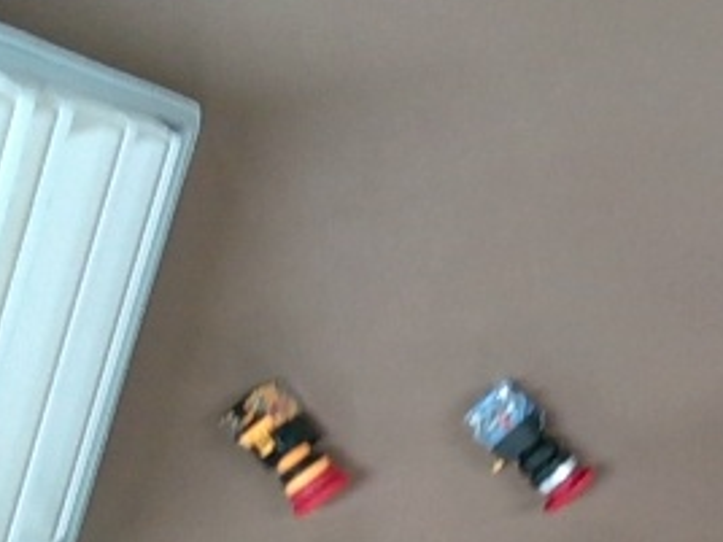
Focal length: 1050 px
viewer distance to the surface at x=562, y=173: 602 mm
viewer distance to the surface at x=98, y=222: 559 mm
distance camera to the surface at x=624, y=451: 600 mm
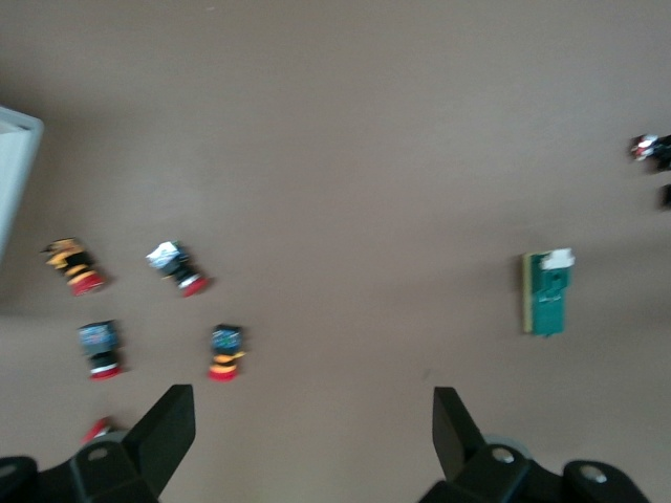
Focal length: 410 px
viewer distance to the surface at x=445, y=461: 132 mm
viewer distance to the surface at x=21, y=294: 573 mm
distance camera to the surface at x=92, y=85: 541 mm
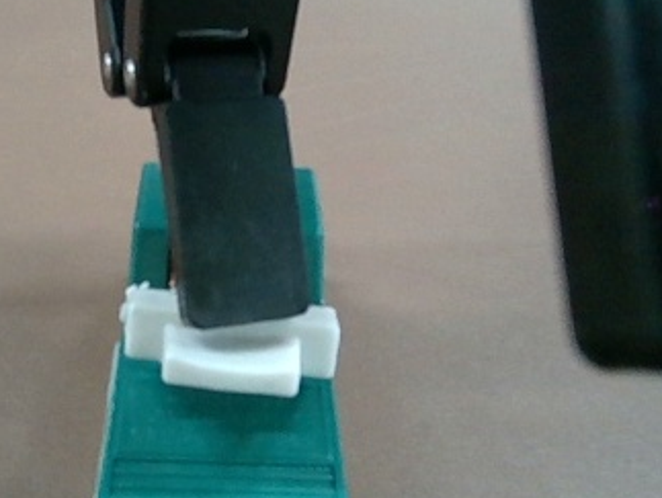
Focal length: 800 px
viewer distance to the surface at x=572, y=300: 76 mm
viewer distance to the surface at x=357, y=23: 404 mm
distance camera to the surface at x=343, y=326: 219 mm
